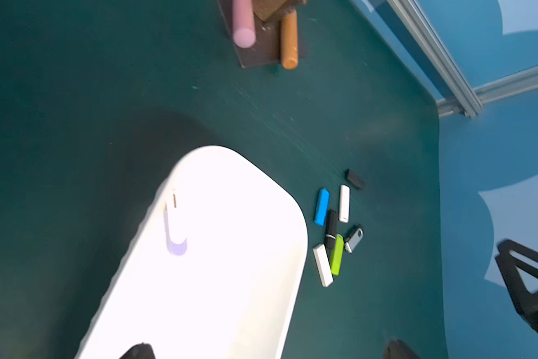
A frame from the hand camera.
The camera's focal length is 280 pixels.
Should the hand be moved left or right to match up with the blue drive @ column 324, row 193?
right
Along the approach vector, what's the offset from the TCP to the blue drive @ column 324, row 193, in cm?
roughly 30.1 cm
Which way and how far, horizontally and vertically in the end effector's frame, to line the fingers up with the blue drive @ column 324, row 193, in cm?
right 7.8 cm, down 11.7 cm
